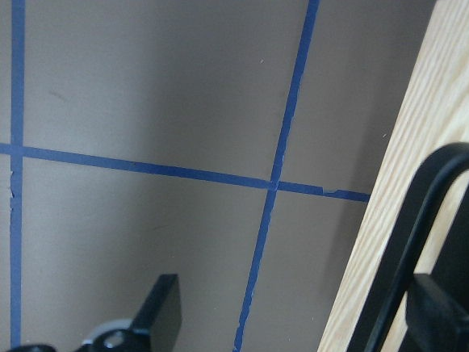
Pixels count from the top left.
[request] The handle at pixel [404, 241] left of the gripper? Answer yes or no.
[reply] No
